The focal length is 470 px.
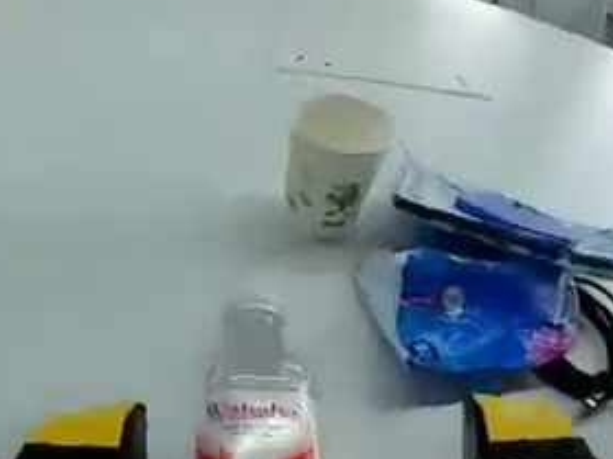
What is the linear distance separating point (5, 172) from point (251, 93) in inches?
9.86

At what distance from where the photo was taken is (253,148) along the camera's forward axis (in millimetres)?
384

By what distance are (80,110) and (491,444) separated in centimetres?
40.6

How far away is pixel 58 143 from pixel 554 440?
0.379 metres

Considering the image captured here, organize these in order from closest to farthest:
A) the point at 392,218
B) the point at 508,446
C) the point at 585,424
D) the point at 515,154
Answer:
the point at 508,446, the point at 585,424, the point at 392,218, the point at 515,154

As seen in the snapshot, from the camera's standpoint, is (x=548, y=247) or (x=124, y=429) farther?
(x=548, y=247)

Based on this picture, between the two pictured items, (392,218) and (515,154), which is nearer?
(392,218)

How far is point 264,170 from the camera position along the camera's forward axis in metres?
0.367

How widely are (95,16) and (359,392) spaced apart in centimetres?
56.5

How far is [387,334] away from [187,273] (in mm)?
125

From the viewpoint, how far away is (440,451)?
22.6 cm

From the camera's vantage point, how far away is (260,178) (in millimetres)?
356

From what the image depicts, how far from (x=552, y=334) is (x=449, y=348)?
8.1cm

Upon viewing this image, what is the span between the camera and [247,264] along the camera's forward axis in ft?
0.964

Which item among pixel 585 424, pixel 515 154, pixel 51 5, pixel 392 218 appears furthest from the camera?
pixel 51 5

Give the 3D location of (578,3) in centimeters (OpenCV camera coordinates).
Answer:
(99.8, -80.6, 132.3)

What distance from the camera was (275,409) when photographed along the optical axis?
172 mm

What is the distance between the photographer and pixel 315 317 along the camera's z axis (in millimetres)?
277

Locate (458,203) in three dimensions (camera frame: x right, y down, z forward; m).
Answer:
(0.117, -0.019, 0.343)

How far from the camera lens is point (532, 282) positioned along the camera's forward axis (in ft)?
0.925

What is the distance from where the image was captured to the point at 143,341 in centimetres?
23.9

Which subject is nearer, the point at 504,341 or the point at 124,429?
the point at 124,429

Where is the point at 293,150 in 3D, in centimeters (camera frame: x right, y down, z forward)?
(-0.8, -4.9, 28.3)
